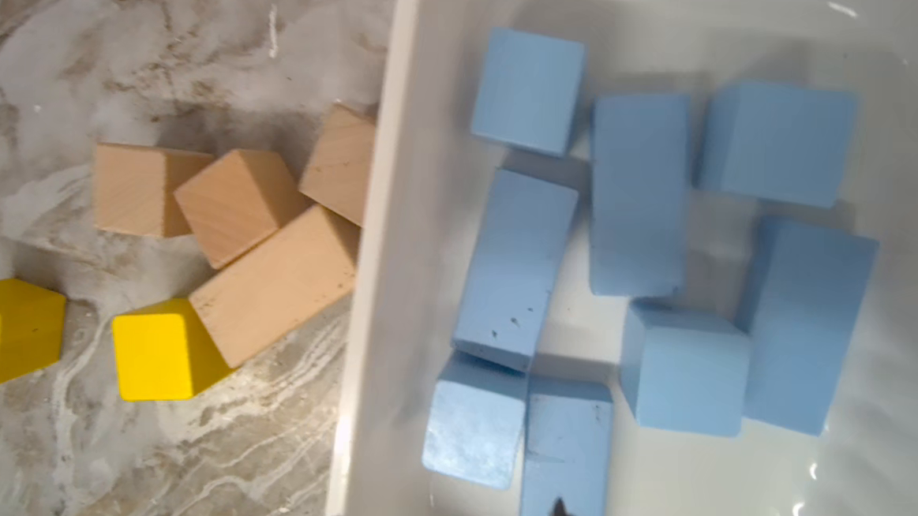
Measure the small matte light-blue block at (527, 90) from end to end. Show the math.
Real size ~ 2.8 cm
Endpoints: (480, 81), (576, 101)
Apparent size = sqrt((576 - 480)**2 + (101 - 81)**2) = 98 px
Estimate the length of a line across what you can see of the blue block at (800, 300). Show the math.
Real size ~ 5.9 cm
Endpoints: (769, 423), (820, 227)
Apparent size = sqrt((820 - 769)**2 + (423 - 227)**2) = 203 px
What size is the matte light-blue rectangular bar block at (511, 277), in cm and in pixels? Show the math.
Real size ~ 5.8 cm
Endpoints: (489, 359), (538, 179)
Apparent size = sqrt((538 - 489)**2 + (359 - 179)**2) = 187 px
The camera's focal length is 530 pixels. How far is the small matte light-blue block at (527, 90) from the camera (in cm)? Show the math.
Distance = focal length * real size / apparent size = 530 * 2.8 / 98 = 15.1 cm
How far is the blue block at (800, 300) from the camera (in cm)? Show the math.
Distance = focal length * real size / apparent size = 530 * 5.9 / 203 = 15.4 cm
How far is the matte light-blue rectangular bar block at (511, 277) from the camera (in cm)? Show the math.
Distance = focal length * real size / apparent size = 530 * 5.8 / 187 = 16.4 cm
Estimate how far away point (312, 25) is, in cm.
19.9
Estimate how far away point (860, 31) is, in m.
0.166
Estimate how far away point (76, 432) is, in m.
0.237
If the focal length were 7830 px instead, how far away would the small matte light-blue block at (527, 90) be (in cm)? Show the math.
Distance = focal length * real size / apparent size = 7830 * 2.8 / 98 = 223.7 cm
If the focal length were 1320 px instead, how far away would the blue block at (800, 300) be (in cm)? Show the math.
Distance = focal length * real size / apparent size = 1320 * 5.9 / 203 = 38.4 cm
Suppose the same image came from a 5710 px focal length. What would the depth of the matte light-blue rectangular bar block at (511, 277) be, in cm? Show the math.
Distance = focal length * real size / apparent size = 5710 * 5.8 / 187 = 177.1 cm
